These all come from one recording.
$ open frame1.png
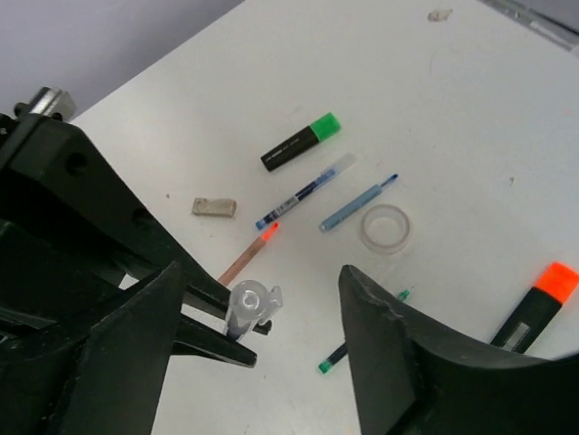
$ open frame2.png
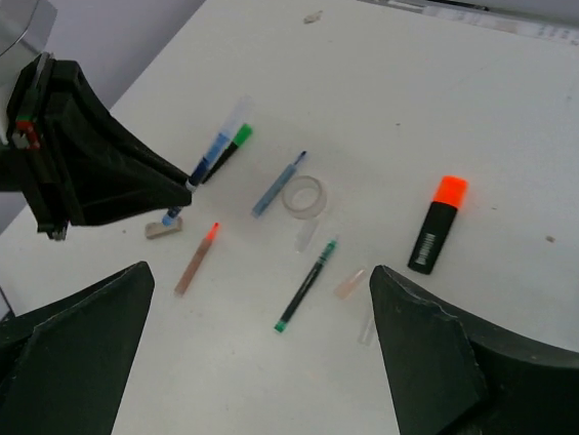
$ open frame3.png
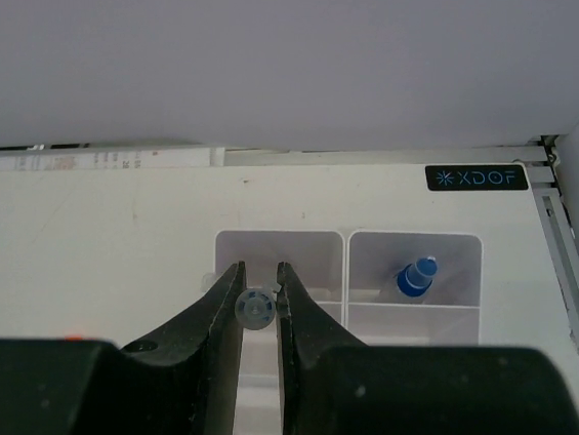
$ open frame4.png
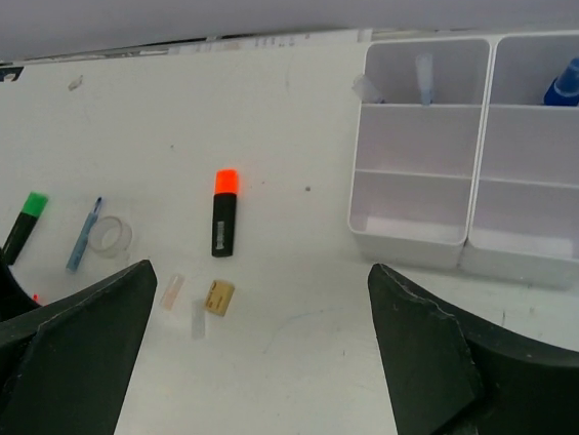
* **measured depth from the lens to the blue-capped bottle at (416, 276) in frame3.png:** 11 inches.
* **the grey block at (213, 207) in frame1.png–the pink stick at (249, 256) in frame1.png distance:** 3 inches.
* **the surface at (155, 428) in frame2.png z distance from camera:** 17 inches.
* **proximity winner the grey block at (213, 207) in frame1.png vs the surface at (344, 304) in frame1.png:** The surface at (344, 304) in frame1.png.
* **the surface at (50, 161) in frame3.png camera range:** 20 inches.
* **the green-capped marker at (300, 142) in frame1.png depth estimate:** 20 inches.
